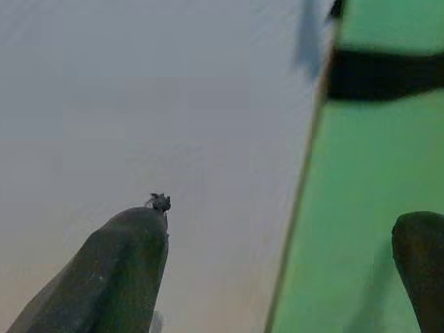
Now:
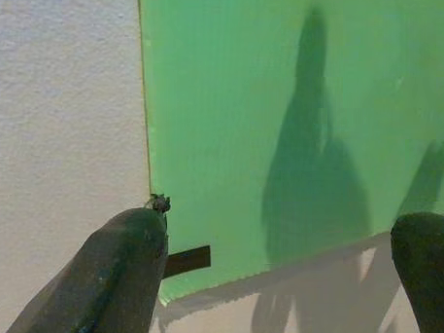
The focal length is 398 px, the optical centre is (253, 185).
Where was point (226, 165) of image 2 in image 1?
[358, 271]
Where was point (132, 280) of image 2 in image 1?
on the gripper
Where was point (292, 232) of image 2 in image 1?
[400, 324]
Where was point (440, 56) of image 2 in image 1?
out of view
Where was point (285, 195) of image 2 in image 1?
hidden
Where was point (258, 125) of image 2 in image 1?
hidden
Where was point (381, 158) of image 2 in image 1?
out of view
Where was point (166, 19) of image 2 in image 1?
[338, 144]
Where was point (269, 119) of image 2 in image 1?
hidden
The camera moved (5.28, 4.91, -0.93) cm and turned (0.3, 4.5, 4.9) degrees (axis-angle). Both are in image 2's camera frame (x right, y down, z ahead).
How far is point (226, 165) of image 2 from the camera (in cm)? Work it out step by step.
In image 1: (358, 271)
Lens distortion: small
Corrected for the turn = (358, 271) rotated by (-0.3, -4.5, -4.9) degrees = (332, 264)
Disparity in x = 332 - 226 = 106 px
Pixels from centre = 332 - 253 = 79 px
Depth = (focal length × move right - pixels from centre × move ahead) / disparity = (398 × 5.28 - 79 × (-0.93)) / 106 = (2101.44 - (-73.47)) / 106 = 2174.91 / 106 = 20.5 cm
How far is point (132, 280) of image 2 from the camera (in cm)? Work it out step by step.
In image 1: it moves with the camera, so can't triangulate
Depth ≈ 7.4 cm
